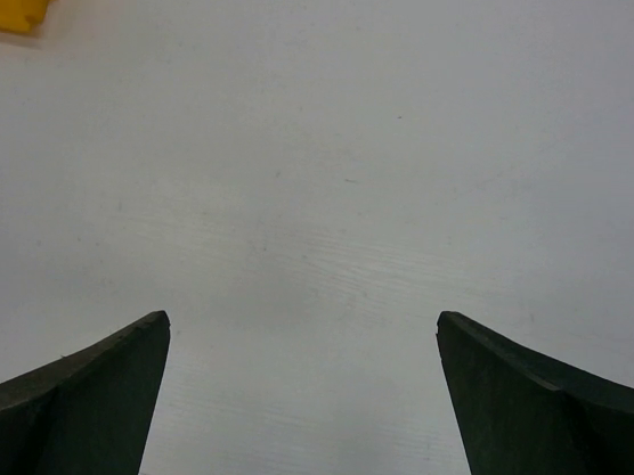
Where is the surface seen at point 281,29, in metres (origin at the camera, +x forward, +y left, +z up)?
(0.425, 0.034, 0.195)

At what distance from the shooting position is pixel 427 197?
38.4cm

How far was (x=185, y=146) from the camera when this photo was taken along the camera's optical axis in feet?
1.32

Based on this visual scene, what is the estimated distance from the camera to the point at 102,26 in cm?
43.2

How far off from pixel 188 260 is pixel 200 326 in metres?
0.06

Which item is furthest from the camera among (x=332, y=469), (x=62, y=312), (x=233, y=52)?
(x=233, y=52)

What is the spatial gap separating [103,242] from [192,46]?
20.0 centimetres

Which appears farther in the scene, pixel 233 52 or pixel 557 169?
pixel 233 52

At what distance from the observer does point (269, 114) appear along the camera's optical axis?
15.98 inches

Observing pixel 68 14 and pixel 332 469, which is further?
pixel 68 14

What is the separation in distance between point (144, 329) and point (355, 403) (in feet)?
0.85

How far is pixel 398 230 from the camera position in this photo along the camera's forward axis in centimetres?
37.9

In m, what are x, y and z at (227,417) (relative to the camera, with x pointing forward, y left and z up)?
(0.351, 0.072, -0.144)

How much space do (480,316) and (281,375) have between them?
168mm

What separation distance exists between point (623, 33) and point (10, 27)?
0.56 m

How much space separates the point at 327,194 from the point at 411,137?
8.9 cm

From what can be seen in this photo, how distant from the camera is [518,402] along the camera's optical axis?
92mm

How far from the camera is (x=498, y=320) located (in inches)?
14.19

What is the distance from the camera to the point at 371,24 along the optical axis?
0.42 m

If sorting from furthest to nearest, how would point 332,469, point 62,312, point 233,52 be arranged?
point 233,52, point 62,312, point 332,469

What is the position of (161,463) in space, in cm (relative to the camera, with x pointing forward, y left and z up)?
(34.6, 12.4, -18.0)

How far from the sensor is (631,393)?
0.08 m
